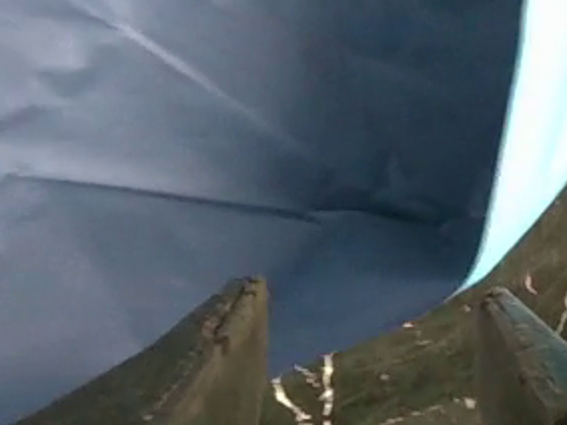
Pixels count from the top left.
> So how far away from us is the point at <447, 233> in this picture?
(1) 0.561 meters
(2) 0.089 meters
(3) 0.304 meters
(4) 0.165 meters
3
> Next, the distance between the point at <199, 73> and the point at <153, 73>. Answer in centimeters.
1.4 centimeters.
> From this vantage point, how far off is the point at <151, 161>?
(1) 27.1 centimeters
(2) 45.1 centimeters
1
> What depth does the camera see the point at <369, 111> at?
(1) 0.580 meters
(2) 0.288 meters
2
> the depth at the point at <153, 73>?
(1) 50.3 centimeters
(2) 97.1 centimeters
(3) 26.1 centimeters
3
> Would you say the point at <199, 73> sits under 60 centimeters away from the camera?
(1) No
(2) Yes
2
